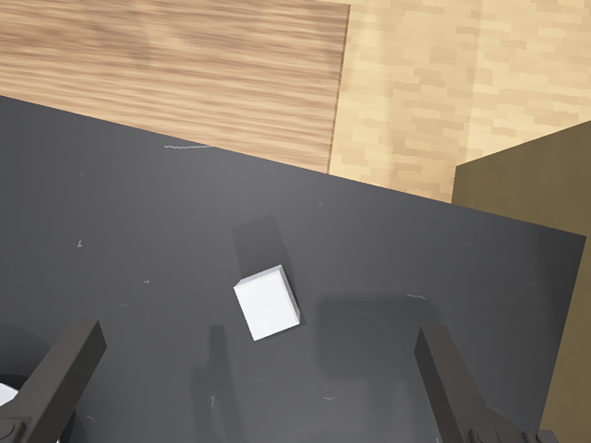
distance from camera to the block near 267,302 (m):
0.236
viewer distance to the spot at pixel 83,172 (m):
0.271
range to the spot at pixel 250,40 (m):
0.270
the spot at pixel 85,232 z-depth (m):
0.271
